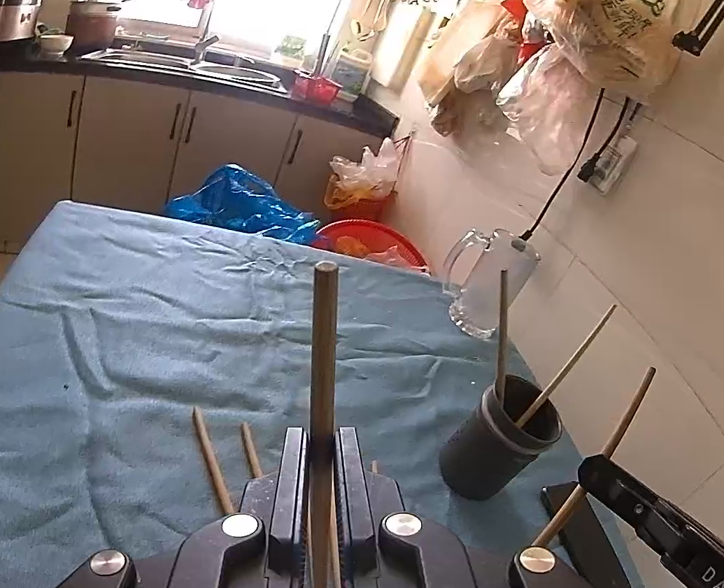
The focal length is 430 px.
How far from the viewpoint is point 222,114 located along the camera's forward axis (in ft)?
4.163

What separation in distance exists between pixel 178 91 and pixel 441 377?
1209 mm

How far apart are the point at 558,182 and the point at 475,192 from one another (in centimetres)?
26.6

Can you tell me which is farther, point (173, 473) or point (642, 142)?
point (642, 142)

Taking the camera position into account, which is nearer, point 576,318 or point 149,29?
point 576,318

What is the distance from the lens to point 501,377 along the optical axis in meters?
0.339

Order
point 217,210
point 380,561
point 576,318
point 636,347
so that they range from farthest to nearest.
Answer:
point 217,210, point 576,318, point 636,347, point 380,561

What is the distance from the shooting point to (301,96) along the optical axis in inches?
55.70

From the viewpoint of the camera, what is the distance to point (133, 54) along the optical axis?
51.58 inches

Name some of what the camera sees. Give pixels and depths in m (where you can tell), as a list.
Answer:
- table (45,353): 0.294 m
- dark kitchen counter (157,76): 1.124 m
- blue plastic bag (241,207): 0.891 m
- red basin (366,241): 1.076 m
- chopstick (323,353)

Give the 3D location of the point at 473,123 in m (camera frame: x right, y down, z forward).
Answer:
(0.297, -0.448, 1.041)

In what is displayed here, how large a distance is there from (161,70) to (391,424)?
1292mm

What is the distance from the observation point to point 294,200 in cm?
152.3

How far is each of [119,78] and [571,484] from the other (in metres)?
1.504

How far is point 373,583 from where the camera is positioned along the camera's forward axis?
65mm

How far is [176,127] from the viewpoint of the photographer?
1.241 metres

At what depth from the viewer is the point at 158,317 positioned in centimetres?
39.3

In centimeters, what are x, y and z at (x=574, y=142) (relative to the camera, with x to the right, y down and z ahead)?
(40.6, -29.2, 71.1)
